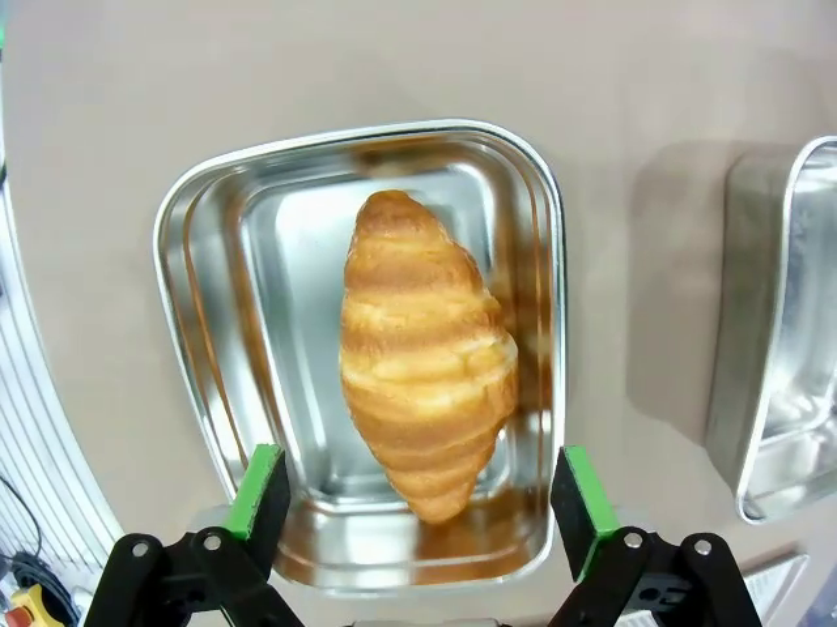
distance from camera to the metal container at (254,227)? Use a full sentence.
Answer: From the viewpoint of this photo, the metal container at (254,227) is 18.3 cm away.
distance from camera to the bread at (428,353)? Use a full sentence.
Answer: From the viewpoint of this photo, the bread at (428,353) is 15.6 cm away.
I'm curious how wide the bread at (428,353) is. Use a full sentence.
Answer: Width-wise, the bread at (428,353) comes in at 6.3 cm.
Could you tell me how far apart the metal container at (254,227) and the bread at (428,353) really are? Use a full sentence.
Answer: The distance separating the metal container at (254,227) and the bread at (428,353) is roughly 9.0 cm.
